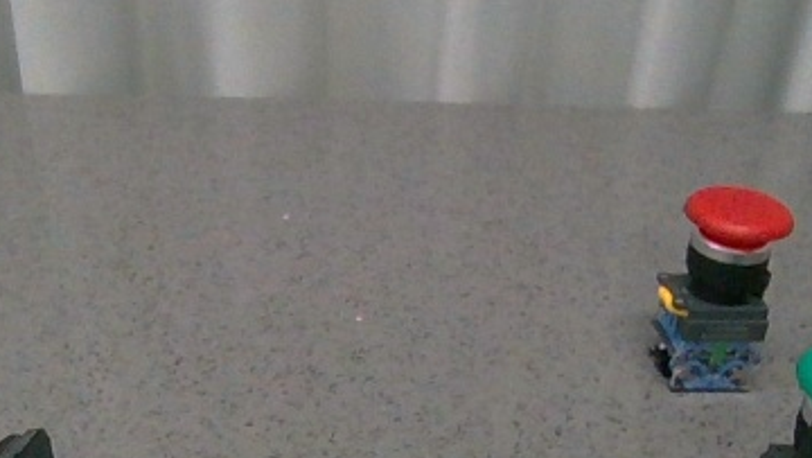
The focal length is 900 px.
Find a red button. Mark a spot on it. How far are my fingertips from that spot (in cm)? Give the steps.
Where the fingertips would meet: at (419, 425), depth ≈ 10.2 cm
Red button: at (731, 215), depth ≈ 32.8 cm
Ahead = object depth - fingertip depth = 32.8 - 10.2 = 22.6 cm
Right of the fingertips ≈ 13.7 cm
Down from the fingertips ≈ -3.5 cm
Straight-line distance = √(ahead² + right² + down²) = √(22.6² + 13.7² + (-3.5)²) = 26.7 cm
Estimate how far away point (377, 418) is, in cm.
34.4
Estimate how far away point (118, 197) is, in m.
0.508
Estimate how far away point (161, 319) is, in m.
0.401
